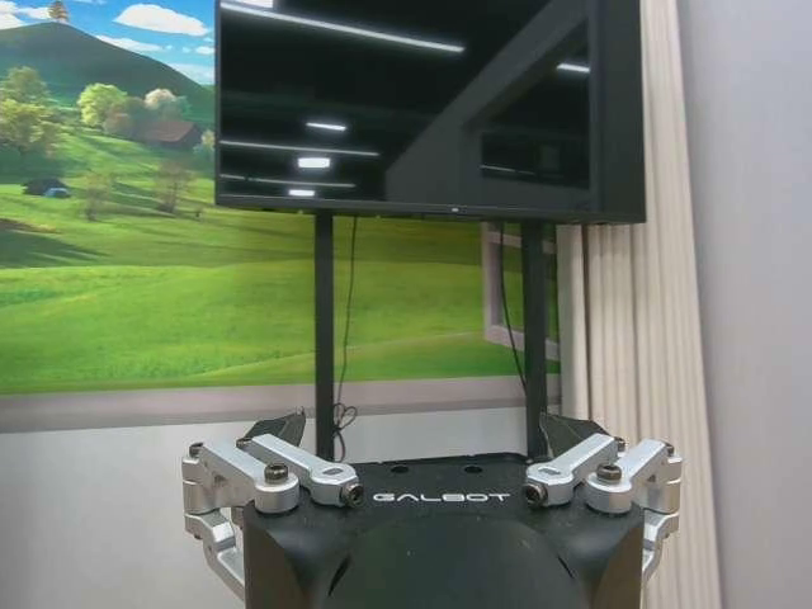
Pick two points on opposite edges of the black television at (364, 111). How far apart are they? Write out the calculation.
Actual size ≈ 94.2 cm
Endpoints: (216, 111), (640, 111)
Apparent size = 640 - 216 = 424 px
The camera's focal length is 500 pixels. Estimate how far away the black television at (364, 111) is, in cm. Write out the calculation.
Distance from the camera = focal length · actual size / apparent size = 500 · 94.2 / 424 = 111.1 cm
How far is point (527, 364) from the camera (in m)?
1.228
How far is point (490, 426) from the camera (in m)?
1.297
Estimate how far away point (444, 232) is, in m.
1.294
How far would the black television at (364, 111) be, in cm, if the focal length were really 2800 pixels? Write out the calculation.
Distance from the camera = focal length · actual size / apparent size = 2800 · 94.2 / 424 = 622.1 cm
